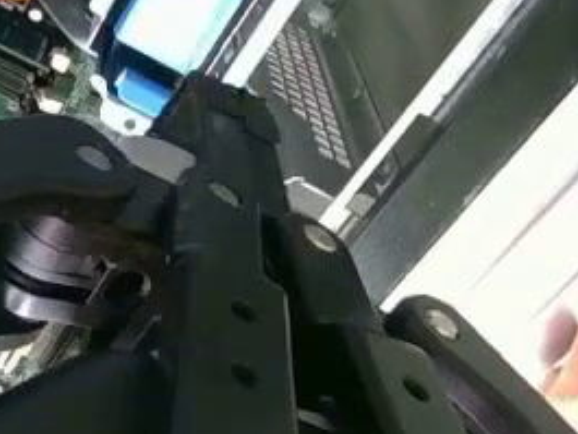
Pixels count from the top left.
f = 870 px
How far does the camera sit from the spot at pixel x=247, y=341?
8.8 centimeters
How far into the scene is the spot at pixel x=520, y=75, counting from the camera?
20.5 centimeters
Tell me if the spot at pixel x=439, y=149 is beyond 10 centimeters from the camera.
Yes
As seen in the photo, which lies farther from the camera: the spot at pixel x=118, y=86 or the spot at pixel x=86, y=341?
The spot at pixel x=118, y=86
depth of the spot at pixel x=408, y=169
21.9 centimeters
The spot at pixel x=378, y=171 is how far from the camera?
22.2 centimeters
